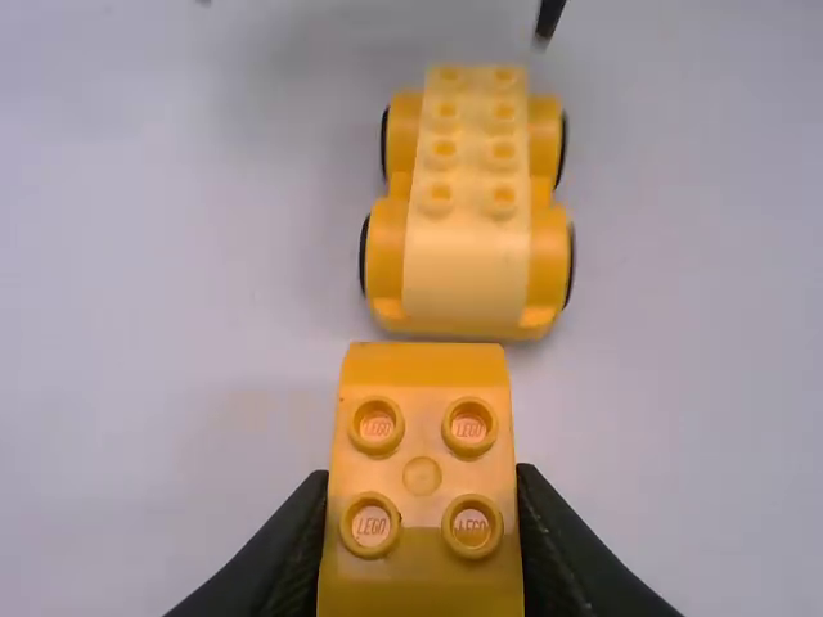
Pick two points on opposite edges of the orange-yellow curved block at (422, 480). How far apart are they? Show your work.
Real size ≈ 3.1 cm
Edge pixels: (329, 480), (515, 480)
Size in the image = 515 - 329 = 186 px
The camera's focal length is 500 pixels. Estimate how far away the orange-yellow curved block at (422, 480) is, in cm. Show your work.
Depth = focal length × real size / size in the image = 500 × 3.1 / 186 = 8.3 cm
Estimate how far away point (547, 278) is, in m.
0.132
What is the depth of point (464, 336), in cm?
14.5
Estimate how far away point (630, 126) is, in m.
0.197
